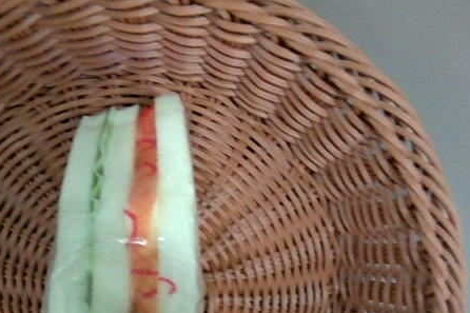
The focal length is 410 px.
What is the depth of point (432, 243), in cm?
16.7
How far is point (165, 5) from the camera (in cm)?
15.4
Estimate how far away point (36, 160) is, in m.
0.198
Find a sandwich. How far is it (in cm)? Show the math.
Pixel: (129, 294)
Edge pixels: (49, 278), (201, 278)
Size in pixels = 201 - 49 = 152 px
True size ≈ 4.9 cm
Distance from the camera = focal length · true size / size in pixels = 410 · 4.9 / 152 = 13.2 cm
